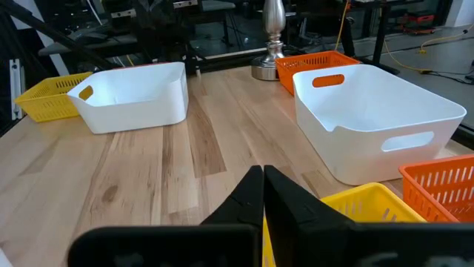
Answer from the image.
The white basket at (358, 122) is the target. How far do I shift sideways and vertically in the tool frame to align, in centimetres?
18.5 right, 6.7 down
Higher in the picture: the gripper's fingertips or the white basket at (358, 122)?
the white basket at (358, 122)
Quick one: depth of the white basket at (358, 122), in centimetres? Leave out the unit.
40.1
